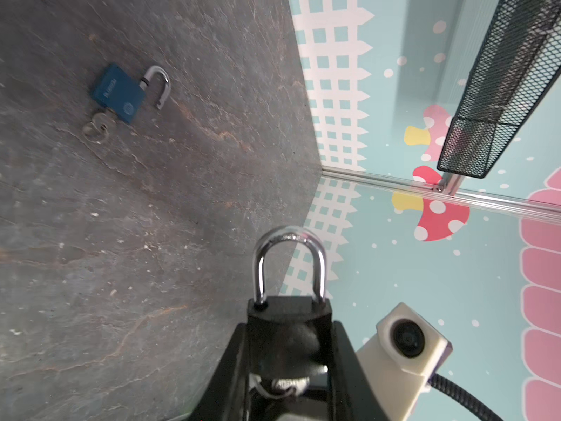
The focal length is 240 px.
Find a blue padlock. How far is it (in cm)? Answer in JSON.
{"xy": [118, 92], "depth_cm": 21.6}
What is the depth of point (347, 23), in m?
0.501
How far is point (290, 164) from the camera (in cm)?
62.7
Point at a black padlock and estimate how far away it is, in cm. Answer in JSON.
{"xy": [289, 322], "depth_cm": 8.2}
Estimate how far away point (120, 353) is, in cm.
28.6
